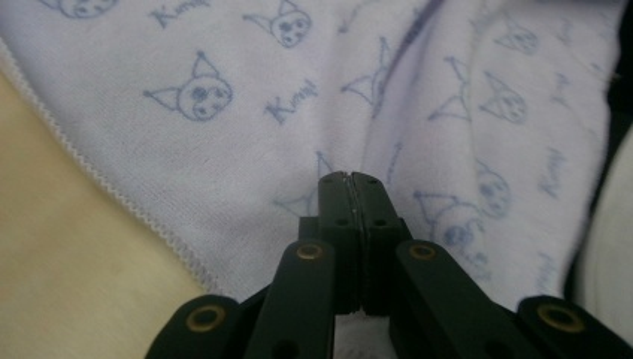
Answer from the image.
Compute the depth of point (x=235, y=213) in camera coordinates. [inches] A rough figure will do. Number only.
4
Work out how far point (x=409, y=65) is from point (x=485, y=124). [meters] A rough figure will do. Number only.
0.06
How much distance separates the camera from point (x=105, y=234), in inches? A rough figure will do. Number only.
4
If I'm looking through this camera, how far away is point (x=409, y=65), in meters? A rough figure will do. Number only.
0.17
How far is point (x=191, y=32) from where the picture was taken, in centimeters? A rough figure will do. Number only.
13
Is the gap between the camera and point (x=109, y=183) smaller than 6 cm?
no
